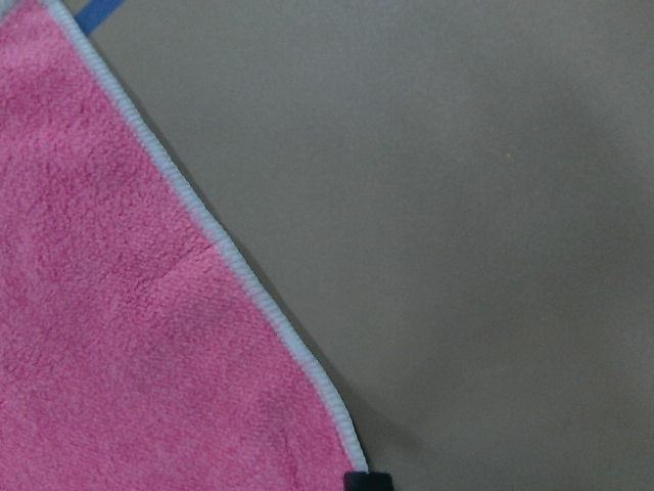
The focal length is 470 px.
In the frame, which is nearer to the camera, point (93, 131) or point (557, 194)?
point (557, 194)

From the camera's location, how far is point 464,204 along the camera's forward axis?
0.16 m

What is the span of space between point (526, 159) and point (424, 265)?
4.8cm

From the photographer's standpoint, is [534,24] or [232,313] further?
[232,313]

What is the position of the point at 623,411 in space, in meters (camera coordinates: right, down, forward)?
(0.095, 0.054, 0.150)

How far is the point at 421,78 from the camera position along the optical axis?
6.22 inches

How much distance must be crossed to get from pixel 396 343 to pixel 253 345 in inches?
2.06

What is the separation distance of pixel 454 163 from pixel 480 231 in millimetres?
24

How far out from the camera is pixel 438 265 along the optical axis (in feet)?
0.53

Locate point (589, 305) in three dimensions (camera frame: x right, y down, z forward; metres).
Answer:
(0.084, 0.020, 0.151)

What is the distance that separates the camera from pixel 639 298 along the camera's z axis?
147 mm

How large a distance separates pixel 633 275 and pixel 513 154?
53 millimetres

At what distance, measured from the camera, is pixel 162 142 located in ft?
0.59

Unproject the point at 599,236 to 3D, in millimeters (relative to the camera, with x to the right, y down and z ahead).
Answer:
(86, -2, 149)

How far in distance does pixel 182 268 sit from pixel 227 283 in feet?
0.06

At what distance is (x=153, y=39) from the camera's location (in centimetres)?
17.8

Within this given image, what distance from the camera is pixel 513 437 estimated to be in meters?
0.16

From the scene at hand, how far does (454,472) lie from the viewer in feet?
0.53

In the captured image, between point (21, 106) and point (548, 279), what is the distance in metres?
0.21

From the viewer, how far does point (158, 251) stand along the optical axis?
18.0cm
